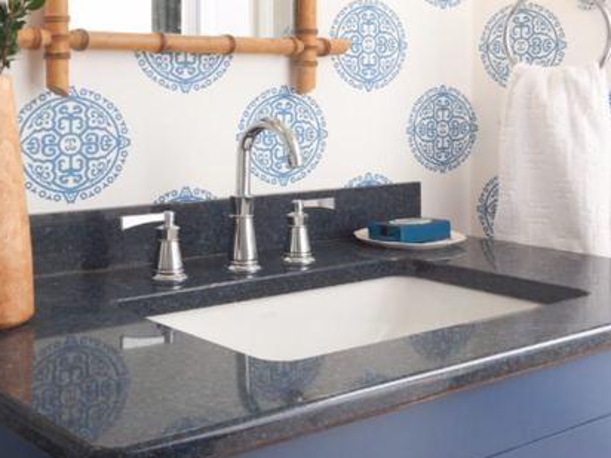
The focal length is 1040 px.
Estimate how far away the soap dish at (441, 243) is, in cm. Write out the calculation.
Endpoints: (352, 234), (466, 238)
Actual size ≈ 18.2 cm
Size in the image = √((466 − 352)² + (238 − 234)²) = 114 px
Distance = focal length × actual size ÷ size in the image = 1040 × 18.2 ÷ 114 = 166.0 cm
